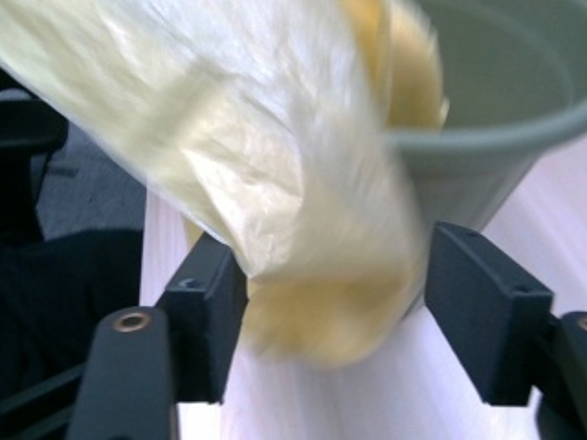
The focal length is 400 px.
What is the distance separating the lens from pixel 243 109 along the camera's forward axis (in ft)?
0.307

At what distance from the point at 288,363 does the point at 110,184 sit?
118.9 centimetres

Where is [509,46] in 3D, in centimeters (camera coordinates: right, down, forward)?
(13.1, -10.5, 23.8)

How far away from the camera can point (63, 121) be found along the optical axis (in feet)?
1.455

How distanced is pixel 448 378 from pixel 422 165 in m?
0.186

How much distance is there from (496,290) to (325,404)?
0.732 feet

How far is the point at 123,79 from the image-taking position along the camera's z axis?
0.095 meters

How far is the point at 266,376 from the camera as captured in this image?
276 mm

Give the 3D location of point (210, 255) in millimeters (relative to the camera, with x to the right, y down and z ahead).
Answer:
(-17, 8, 84)

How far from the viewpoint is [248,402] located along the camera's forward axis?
26.5cm

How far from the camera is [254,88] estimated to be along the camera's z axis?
0.307 ft

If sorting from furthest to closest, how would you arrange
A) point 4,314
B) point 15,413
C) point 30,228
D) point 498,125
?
point 30,228
point 4,314
point 498,125
point 15,413

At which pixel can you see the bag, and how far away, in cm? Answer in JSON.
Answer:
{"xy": [277, 184], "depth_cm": 9.2}

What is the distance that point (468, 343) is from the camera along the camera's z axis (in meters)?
0.080

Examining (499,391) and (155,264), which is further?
(155,264)

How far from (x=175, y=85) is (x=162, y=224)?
28.2 centimetres

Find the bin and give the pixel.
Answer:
(516, 118)

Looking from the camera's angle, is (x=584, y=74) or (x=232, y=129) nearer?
(x=232, y=129)

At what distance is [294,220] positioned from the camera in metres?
0.091
